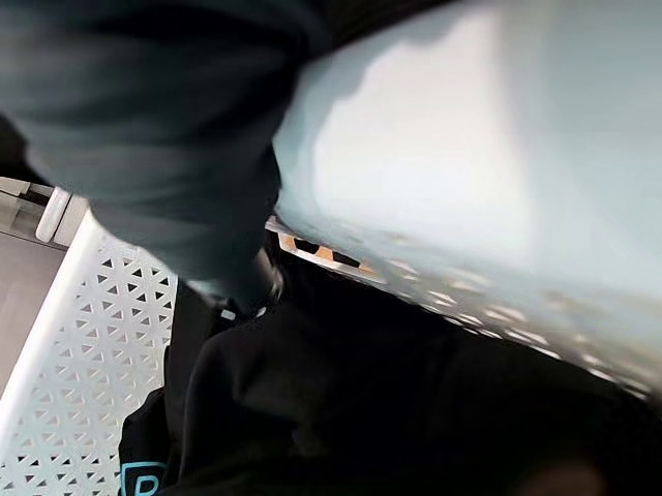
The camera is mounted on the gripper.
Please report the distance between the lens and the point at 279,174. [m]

Around 0.063 m.

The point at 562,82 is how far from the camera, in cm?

Roughly 3.4 cm.

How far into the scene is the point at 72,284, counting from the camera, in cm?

I'd estimate 19.1 cm.

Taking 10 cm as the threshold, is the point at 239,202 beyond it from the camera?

no

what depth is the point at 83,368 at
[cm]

Depth: 20.6 cm.

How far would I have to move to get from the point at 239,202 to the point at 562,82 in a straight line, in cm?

It comes to 4.8 cm.

